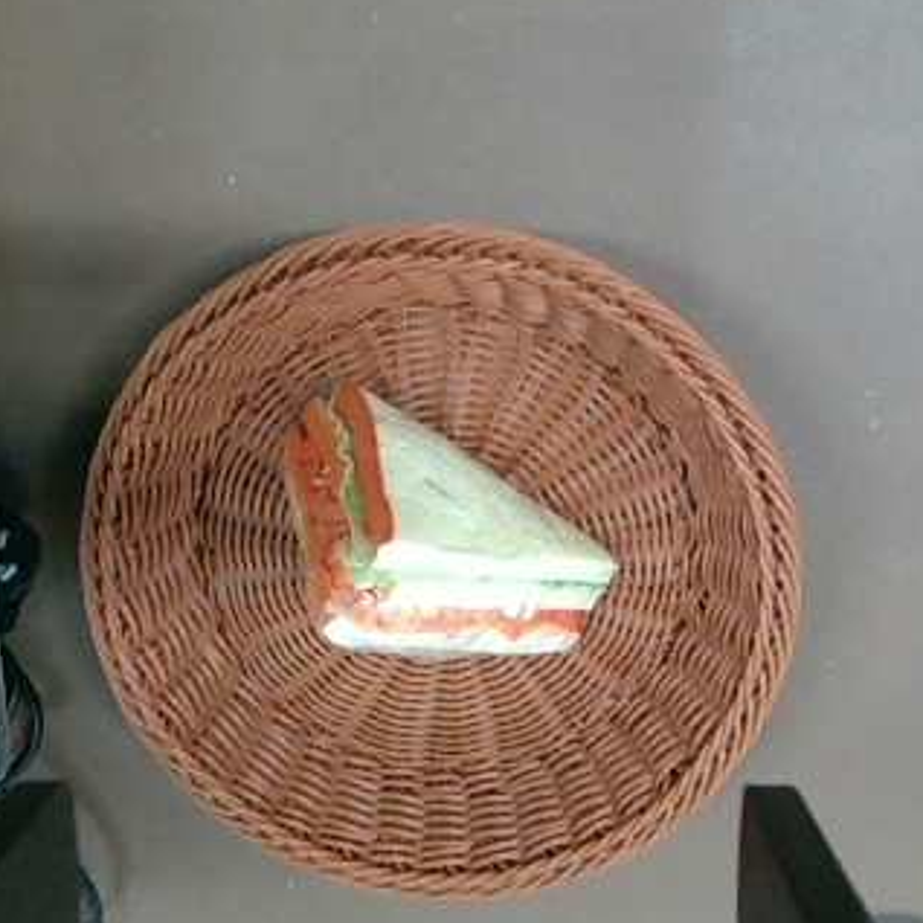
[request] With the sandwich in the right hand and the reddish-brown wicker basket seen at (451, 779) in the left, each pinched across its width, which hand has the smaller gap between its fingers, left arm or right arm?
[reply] right arm
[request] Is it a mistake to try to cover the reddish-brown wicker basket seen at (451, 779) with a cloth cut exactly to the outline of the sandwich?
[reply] yes
